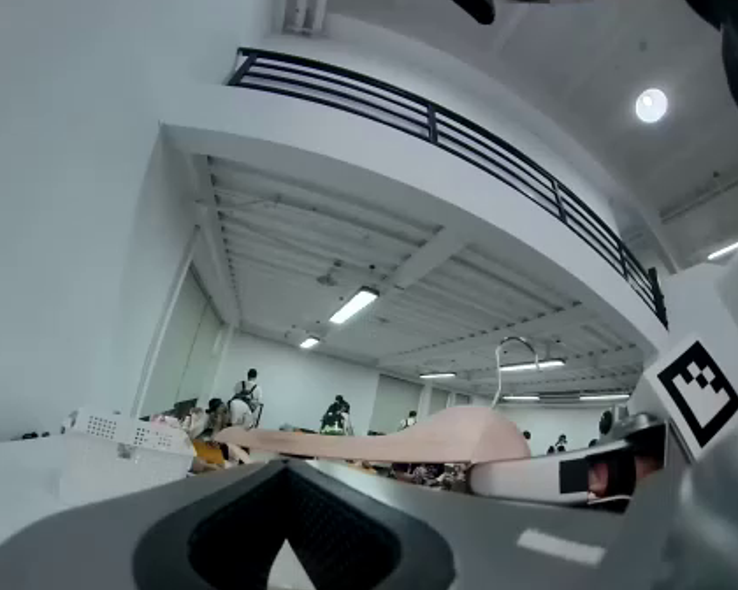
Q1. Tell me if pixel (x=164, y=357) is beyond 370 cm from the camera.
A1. no

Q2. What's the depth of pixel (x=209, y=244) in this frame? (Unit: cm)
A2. Estimated at 232.1 cm.

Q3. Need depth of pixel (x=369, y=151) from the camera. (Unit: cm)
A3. That's 146.3 cm.

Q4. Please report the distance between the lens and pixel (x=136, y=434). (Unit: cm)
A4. About 54.8 cm.

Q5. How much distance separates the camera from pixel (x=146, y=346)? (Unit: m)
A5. Pixel (x=146, y=346) sits about 1.519 m away.

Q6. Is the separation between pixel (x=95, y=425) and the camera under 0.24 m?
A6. no

